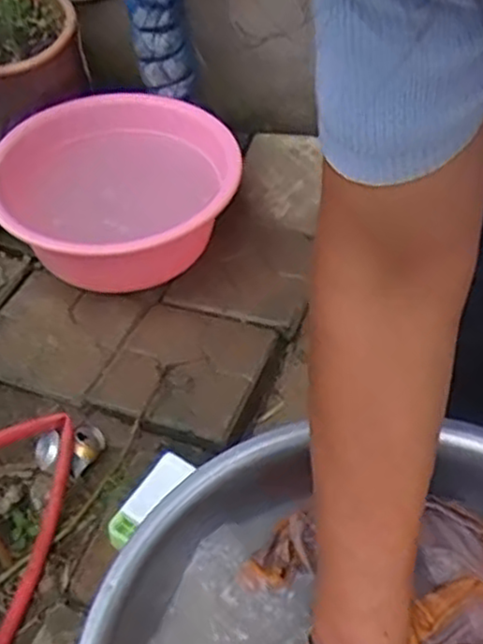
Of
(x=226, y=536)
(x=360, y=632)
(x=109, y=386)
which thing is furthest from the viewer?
(x=109, y=386)

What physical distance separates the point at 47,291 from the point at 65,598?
0.60 m

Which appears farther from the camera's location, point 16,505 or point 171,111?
point 171,111

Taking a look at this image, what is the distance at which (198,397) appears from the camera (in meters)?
1.15

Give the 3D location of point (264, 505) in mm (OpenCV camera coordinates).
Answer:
(16, 133, 522)

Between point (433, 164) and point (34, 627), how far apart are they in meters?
0.82

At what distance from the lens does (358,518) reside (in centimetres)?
38.6

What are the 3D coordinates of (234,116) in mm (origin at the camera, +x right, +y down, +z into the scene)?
(-16, -428, 1543)

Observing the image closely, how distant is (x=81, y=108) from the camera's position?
1.45m

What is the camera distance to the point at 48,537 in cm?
97.1

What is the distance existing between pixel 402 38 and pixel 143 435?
2.948 ft

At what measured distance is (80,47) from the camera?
1.45 meters

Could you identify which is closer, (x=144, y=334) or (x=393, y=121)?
(x=393, y=121)

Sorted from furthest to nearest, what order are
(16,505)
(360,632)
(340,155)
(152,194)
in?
(152,194)
(16,505)
(360,632)
(340,155)

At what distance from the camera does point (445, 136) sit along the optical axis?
12.42 inches

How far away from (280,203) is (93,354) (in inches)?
19.09

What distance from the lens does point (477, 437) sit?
490 mm

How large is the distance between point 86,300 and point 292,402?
16.66 inches

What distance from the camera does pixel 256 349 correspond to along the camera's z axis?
1203 mm

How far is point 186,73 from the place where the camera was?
4.717 ft

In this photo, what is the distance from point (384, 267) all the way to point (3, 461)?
0.90 m

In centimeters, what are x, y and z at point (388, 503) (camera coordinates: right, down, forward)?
(7.8, 9.6, 38.3)

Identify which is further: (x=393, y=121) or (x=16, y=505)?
(x=16, y=505)
